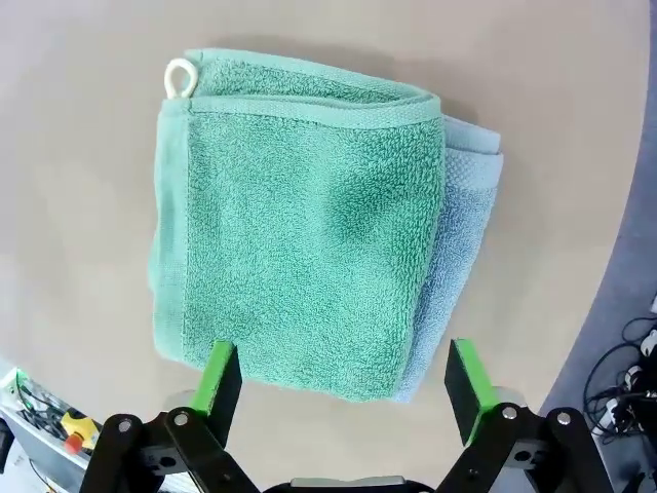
- Pixel x=360, y=372 is it farther from camera than pixel x=26, y=383? Answer yes or no.
- no
- Roughly how far is pixel x=160, y=159 from pixel x=26, y=383 in the actual scene, in meters? Round it.
- 0.89 m
- Estimate the distance between the camera and pixel x=411, y=377. (in meters) Round it.
- 0.23 m
- the depth at pixel x=194, y=39, in meters? Round it.
- 0.21 m
- For this image, determine the depth of pixel x=278, y=38. (in meters) Round it.
- 0.20 m
- Find the distance between pixel x=360, y=372 and pixel x=130, y=64. (in meters) Round it.
- 0.27 m
